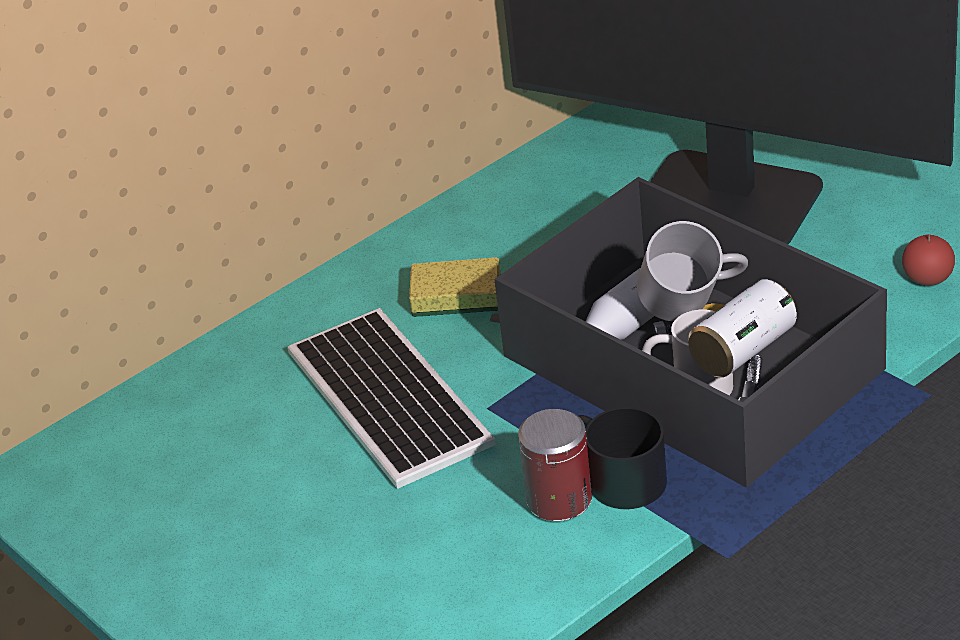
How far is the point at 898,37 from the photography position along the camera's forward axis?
8.664 ft

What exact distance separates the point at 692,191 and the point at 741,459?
0.561 m

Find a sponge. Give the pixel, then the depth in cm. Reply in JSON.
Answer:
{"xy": [453, 287], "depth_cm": 278.7}

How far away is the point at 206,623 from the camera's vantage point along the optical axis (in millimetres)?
2417

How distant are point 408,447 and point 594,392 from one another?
0.229 meters

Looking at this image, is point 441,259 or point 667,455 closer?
point 667,455

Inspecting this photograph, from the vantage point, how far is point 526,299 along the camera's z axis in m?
2.617

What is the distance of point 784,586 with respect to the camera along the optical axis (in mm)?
3517

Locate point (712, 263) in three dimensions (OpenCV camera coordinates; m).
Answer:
(0.272, -0.066, 2.599)

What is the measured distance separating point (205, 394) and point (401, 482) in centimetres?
31.6

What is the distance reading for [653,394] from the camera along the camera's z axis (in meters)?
2.530

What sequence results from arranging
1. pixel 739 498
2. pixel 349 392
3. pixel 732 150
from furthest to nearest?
pixel 732 150
pixel 349 392
pixel 739 498

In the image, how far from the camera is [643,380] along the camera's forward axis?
2530mm

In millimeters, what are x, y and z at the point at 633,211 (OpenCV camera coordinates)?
(193, -136, 2789)

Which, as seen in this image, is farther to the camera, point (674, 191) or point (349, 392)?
point (674, 191)

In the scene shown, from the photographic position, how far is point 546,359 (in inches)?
104.47

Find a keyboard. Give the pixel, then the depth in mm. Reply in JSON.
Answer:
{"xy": [390, 397], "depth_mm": 2655}

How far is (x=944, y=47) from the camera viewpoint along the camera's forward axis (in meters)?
2.620

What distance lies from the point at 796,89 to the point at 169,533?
3.090 feet
